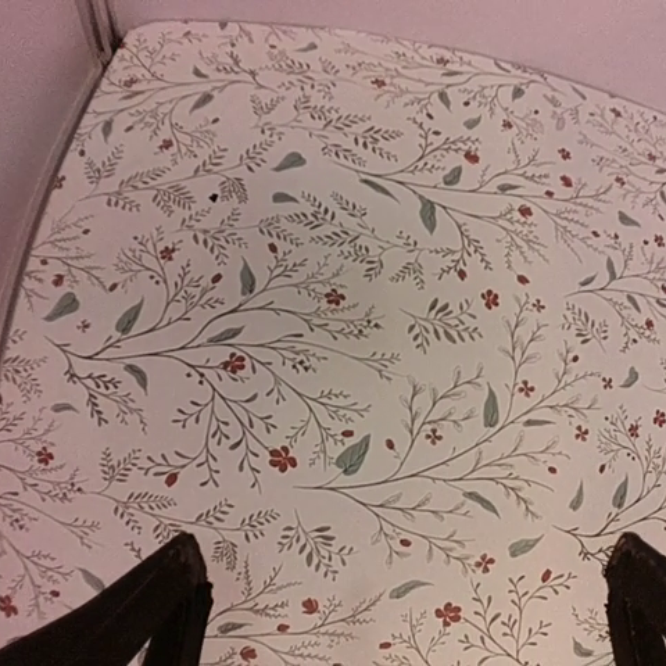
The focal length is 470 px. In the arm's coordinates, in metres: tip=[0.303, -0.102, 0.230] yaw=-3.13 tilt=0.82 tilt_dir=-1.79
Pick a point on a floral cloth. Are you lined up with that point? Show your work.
Floral cloth: at (348, 326)
Going straight down, the gripper lands at: (326, 517)
Offset right in the picture ≈ 0.012 m
Offset up in the picture ≈ 0.139 m
Picture right, in the arm's axes = (cos(yaw), sin(yaw)) = (cos(-3.13), sin(-3.13)) = (-1.000, -0.012)
Picture up, in the arm's axes = (-sin(yaw), cos(yaw)) = (0.012, -1.000)
Move = offset right × picture right + offset up × picture up = 0.012 × (-1.000, -0.012) + 0.139 × (0.012, -1.000) = (-0.010, -0.139) m
Goal = tip + move = (0.303, -0.102) + (-0.010, -0.139) = (0.293, -0.241) m
Distance to move = √((-0.010)² + (-0.139)²) = 0.139 m
Lined up (within 0.02 m)? 0.139 ≥ 0.02, so no
